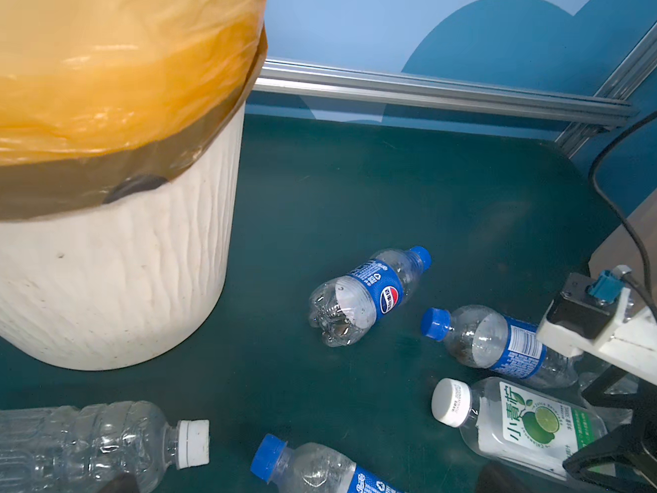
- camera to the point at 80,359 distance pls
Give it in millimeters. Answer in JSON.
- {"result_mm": 237}
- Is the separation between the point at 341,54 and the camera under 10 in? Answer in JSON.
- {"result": false}
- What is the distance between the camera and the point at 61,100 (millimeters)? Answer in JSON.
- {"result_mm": 100}
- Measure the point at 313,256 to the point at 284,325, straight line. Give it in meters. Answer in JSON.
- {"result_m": 0.091}
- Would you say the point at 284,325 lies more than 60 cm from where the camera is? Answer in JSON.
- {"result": false}
